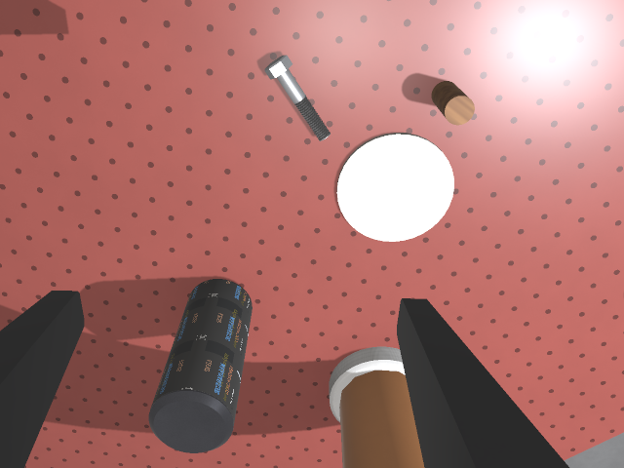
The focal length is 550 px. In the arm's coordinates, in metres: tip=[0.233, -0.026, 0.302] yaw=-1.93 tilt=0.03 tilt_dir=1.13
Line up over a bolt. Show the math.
Bolt: at (296, 95)
Where the gripper would land: (283, 86)
Gap right in the picture ≈ 0.009 m
Gap up in the picture ≈ -0.005 m
Picture right, in the arm's axes = (cos(yaw), sin(yaw)) = (cos(-1.93), sin(-1.93)) = (-0.352, -0.936)
Picture up, in the arm's axes = (-sin(yaw), cos(yaw)) = (0.936, -0.352)
Move = gap right × picture right + gap up × picture up = 0.009 × (-0.352, -0.936) + (-0.005) × (0.936, -0.352) = (-0.008, -0.007) m
New position = tip + move = (0.233, -0.026) + (-0.008, -0.007) = (0.225, -0.033) m
Distance to move = √((-0.008)² + (-0.007)²) = 0.011 m
Lined up before the move (within 0.02 m)? 0.011 < 0.02, so yes
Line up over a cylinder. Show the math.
Cylinder: at (452, 102)
Where the gripper would land: (283, 86)
Gap right in the picture ≈ 0.104 m
Gap up in the picture ≈ 0.001 m
Picture right, in the arm's axes = (cos(yaw), sin(yaw)) = (cos(-1.93), sin(-1.93)) = (-0.352, -0.936)
Picture up, in the arm's axes = (-sin(yaw), cos(yaw)) = (0.936, -0.352)
Move = gap right × picture right + gap up × picture up = 0.104 × (-0.352, -0.936) + 0.001 × (0.936, -0.352) = (-0.036, -0.098) m
New position = tip + move = (0.233, -0.026) + (-0.036, -0.098) = (0.197, -0.124) m
Distance to move = √((-0.036)² + (-0.098)²) = 0.104 m
Lined up before the move (within 0.02 m)? 0.104 ≥ 0.02, so no
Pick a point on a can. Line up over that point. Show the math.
Can: at (204, 370)
Where the gripper would land: (283, 86)
Gap right in the picture ≈ -0.043 m
Gap up in the picture ≈ -0.157 m
Picture right, in the arm's axes = (cos(yaw), sin(yaw)) = (cos(-1.93), sin(-1.93)) = (-0.352, -0.936)
Picture up, in the arm's axes = (-sin(yaw), cos(yaw)) = (0.936, -0.352)
Move = gap right × picture right + gap up × picture up = -0.043 × (-0.352, -0.936) + (-0.157) × (0.936, -0.352) = (-0.132, 0.096) m
New position = tip + move = (0.233, -0.026) + (-0.132, 0.096) = (0.101, 0.070) m
Distance to move = √((-0.132)² + 0.096²) = 0.163 m
Lined up before the move (within 0.02 m)? 0.163 ≥ 0.02, so no
